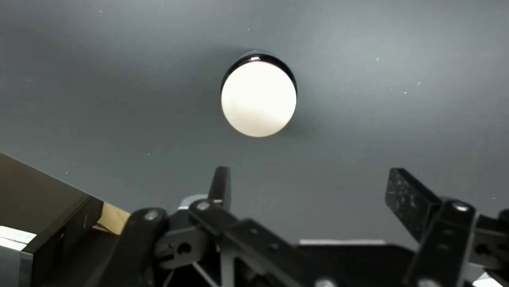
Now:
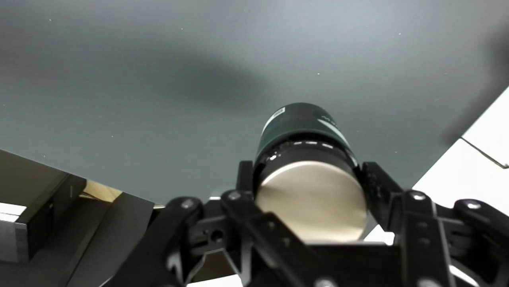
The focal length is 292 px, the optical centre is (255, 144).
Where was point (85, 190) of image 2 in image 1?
[99, 221]
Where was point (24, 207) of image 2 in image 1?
[34, 235]
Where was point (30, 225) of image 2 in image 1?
[36, 255]
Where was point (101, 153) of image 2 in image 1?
[132, 174]
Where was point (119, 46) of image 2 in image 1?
[173, 47]
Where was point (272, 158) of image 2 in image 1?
moved
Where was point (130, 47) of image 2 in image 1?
[185, 49]
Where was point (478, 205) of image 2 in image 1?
on the gripper
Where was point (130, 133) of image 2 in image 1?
[170, 153]
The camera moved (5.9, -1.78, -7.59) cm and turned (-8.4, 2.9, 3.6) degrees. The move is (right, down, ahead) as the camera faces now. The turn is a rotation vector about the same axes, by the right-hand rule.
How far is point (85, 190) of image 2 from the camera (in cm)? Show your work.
In image 1: (99, 221)
Lens distortion: small
With the camera's turn undone = (99, 221) rotated by (8.4, -2.9, -3.6) degrees = (88, 188)
Disparity in x = 88 - 85 = 3 px, too small to triangulate
Depth ~ 135.2 cm
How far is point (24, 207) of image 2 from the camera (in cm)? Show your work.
In image 1: (34, 235)
Lens distortion: small
With the camera's turn undone = (34, 235) rotated by (8.4, -2.9, -3.6) degrees = (24, 206)
Disparity in y = 206 - 207 = -1 px, too small to triangulate
Depth ~ 93.3 cm
